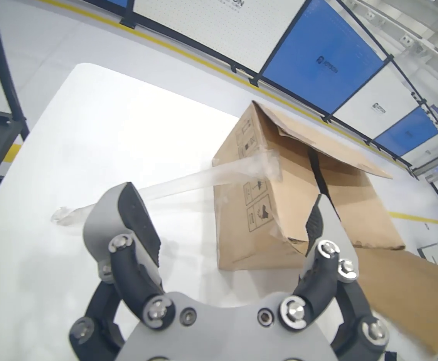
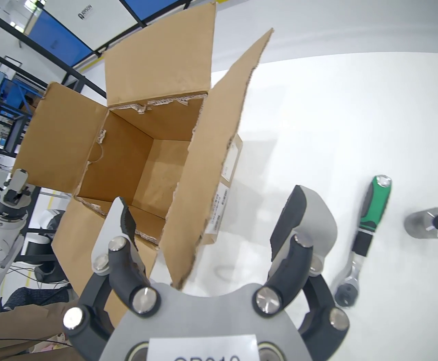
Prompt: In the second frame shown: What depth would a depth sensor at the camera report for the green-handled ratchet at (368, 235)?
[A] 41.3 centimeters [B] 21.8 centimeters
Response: B

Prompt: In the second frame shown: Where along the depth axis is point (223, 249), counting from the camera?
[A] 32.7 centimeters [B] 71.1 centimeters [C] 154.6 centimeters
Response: A

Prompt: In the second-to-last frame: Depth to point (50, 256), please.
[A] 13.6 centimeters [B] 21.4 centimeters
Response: B

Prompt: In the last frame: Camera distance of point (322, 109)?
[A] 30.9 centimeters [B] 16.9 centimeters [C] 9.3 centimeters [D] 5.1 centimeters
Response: A

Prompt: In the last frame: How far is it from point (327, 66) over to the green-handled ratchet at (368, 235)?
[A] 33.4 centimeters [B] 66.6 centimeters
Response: A

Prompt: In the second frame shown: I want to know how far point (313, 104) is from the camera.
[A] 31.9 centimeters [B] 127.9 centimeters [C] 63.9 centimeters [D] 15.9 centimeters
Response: A

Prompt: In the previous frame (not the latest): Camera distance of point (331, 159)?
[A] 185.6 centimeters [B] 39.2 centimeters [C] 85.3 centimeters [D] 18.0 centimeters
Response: B

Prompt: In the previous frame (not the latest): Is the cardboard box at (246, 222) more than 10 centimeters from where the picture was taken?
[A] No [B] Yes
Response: B

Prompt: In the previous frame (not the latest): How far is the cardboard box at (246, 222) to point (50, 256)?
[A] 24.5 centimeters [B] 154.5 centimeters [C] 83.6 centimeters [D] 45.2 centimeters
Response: A

